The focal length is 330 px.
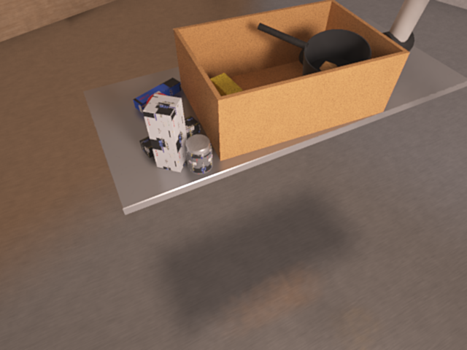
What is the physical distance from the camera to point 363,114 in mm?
1089

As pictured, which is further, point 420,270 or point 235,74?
point 420,270

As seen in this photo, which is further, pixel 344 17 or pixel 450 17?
pixel 450 17

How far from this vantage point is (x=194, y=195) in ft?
5.670

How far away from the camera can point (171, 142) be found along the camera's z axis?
857 mm

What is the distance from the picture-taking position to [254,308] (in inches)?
53.32

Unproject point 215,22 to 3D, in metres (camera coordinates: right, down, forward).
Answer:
(-0.059, -0.498, 1.072)

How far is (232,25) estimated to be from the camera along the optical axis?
110.2cm

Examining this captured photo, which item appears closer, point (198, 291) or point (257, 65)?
point (257, 65)

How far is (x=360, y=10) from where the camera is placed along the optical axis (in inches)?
124.32

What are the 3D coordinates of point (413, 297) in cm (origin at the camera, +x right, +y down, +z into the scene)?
(76.2, 52.1, 138.7)

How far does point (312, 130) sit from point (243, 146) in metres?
0.243

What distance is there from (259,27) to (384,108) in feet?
1.639

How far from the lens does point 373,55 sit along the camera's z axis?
107.3cm

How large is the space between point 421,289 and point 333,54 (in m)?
1.059

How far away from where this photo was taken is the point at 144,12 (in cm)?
311.5

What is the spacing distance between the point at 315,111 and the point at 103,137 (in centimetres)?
66.3
